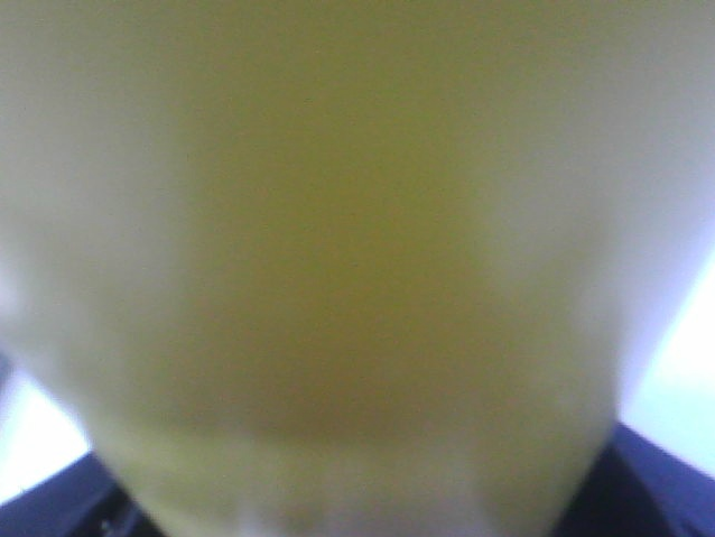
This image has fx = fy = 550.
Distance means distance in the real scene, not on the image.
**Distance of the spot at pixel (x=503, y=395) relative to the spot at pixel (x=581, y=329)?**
0.6 inches

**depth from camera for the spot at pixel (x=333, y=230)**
2.3 inches

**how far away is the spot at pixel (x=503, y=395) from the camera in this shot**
2.8 inches

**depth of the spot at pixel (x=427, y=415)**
2.7 inches

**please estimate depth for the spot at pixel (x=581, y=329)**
3.0 inches

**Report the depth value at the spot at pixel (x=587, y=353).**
3.1 inches

